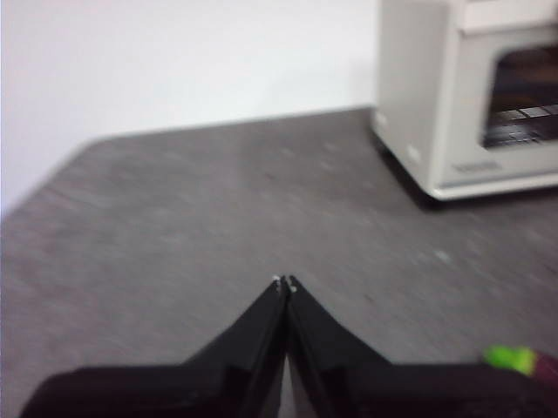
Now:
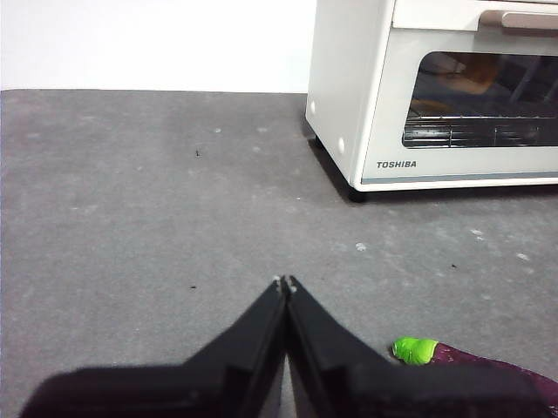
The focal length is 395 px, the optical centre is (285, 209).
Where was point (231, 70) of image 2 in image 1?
[297, 93]
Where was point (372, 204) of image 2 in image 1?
[452, 210]
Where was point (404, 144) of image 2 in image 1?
[482, 145]
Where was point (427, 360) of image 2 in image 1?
[526, 375]
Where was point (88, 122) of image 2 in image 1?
[172, 159]
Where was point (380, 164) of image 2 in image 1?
[457, 168]
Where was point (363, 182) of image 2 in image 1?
[439, 188]
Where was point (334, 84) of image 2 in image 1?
[399, 93]
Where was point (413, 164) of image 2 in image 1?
[495, 164]
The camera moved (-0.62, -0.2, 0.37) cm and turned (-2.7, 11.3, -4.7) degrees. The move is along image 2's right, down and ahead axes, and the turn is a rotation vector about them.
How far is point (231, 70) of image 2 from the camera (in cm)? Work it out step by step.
Same point in image 1: (297, 93)
Lens distortion: small
With the camera's turn undone = (297, 93) rotated by (2.7, -11.3, 4.7) degrees = (229, 69)
Disparity in x = 229 − 231 = -2 px, too small to triangulate
Estimated depth ≈ 73.1 cm
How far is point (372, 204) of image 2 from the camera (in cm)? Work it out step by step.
Same point in image 1: (452, 210)
Lens distortion: small
With the camera's turn undone = (452, 210) rotated by (2.7, -11.3, 4.7) degrees = (366, 202)
Disparity in x = 366 − 372 = -6 px, too small to triangulate
Estimated depth ≈ 43.0 cm
